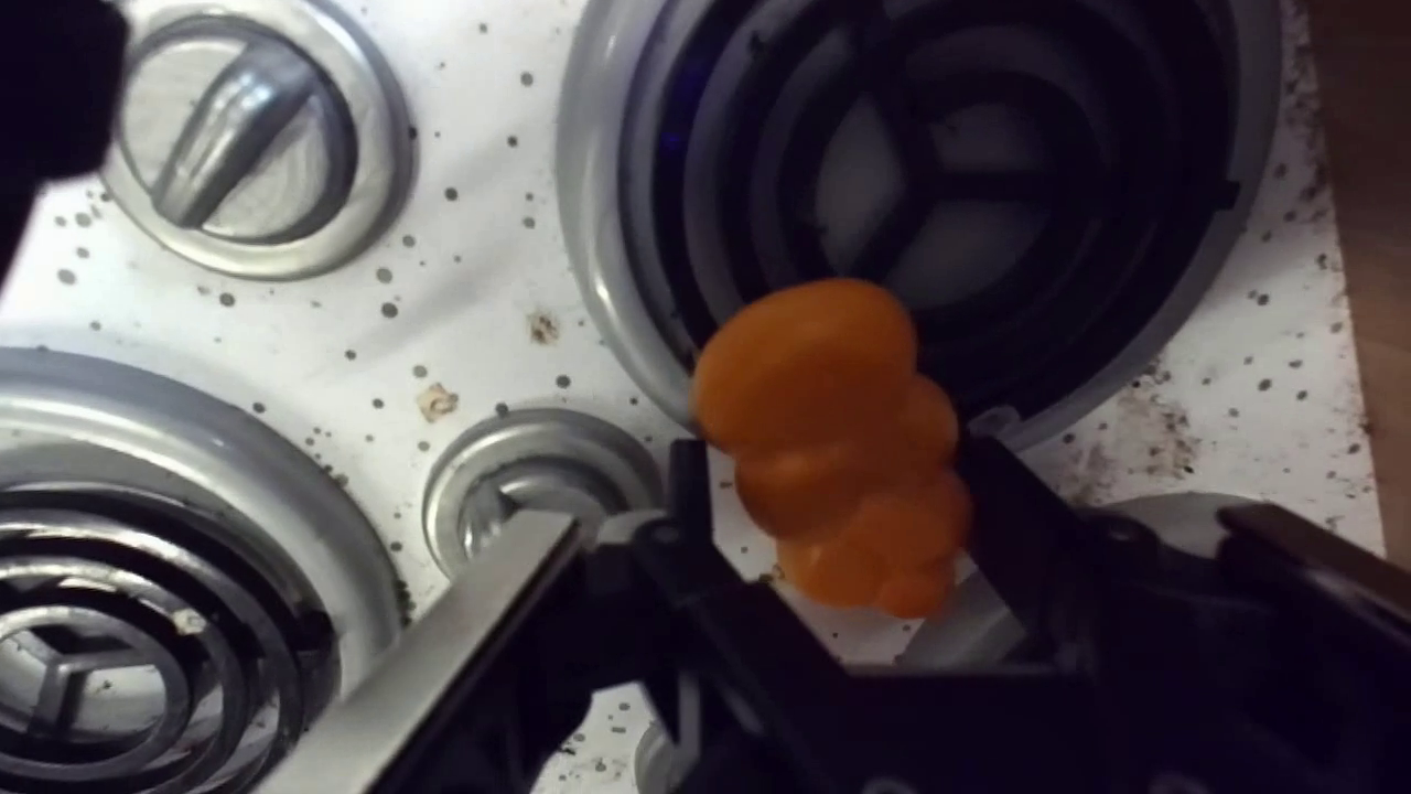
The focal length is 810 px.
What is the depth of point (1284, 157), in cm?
17.3
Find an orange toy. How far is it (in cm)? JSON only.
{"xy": [835, 426], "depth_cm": 13.9}
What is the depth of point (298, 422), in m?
0.185
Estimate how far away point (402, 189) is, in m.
0.164
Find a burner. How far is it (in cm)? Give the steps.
Location: (992, 152)
Edges: (566, 222), (1239, 222)
Size in the image = 1239 - 566 = 673 px
True size ≈ 13.5 cm
Distance = focal length × true size / size in the image = 810 × 13.5 / 673 = 16.2 cm
